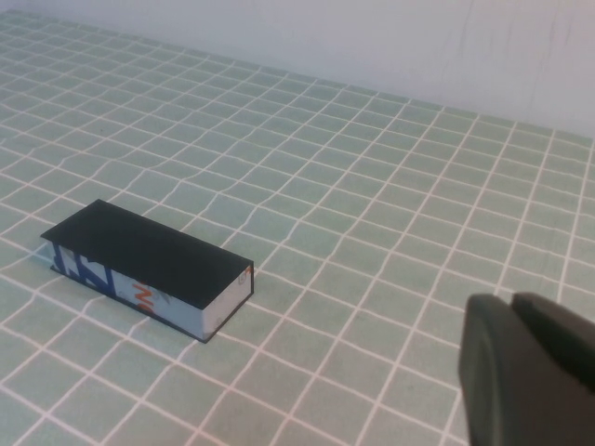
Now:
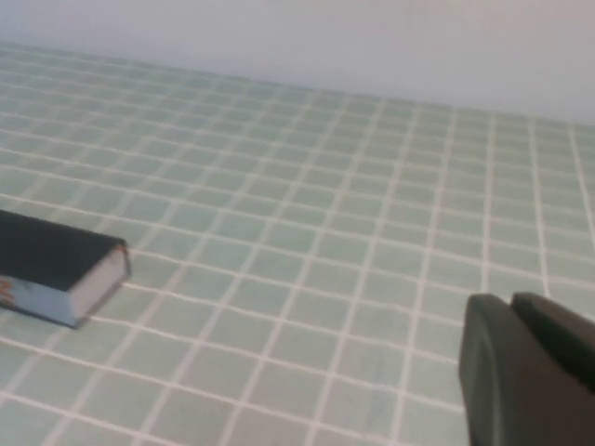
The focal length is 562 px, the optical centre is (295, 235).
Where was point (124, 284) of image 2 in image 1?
[246, 303]
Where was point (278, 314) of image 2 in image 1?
[392, 357]
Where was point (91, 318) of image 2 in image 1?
[217, 333]
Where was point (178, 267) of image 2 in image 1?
[297, 291]
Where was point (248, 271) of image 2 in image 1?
[365, 306]
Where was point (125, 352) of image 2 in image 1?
[247, 374]
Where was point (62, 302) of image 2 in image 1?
[196, 318]
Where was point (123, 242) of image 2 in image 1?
[252, 263]
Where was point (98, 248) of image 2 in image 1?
[230, 270]
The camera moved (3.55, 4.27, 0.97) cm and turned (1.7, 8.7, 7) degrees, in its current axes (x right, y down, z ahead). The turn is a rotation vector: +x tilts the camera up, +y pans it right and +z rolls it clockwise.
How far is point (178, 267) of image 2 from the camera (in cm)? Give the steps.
In image 1: (297, 291)
Lens distortion: small
Corrected for the turn = (297, 291) rotated by (-1.7, -8.7, -7) degrees = (219, 313)
Disparity in y = 313 - 267 = 46 px
Pixels from centre = 313 - 235 = 78 px
Depth = (focal length * move down - pixels from centre * move ahead) / disparity = (562 * 4.27 - 78 * 0.97) / 46 = (2399.74 - 75.66) / 46 = 2324.08 / 46 = 50.5 cm
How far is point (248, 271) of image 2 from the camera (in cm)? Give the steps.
In image 1: (365, 306)
Lens distortion: small
Corrected for the turn = (365, 306) rotated by (-1.7, -8.7, -7) degrees = (289, 318)
Disparity in y = 318 - 271 = 47 px
Pixels from centre = 318 - 235 = 83 px
Depth = (focal length * move down - pixels from centre * move ahead) / disparity = (562 * 4.27 - 83 * 0.97) / 47 = (2399.74 - 80.51) / 47 = 2319.23 / 47 = 49.3 cm
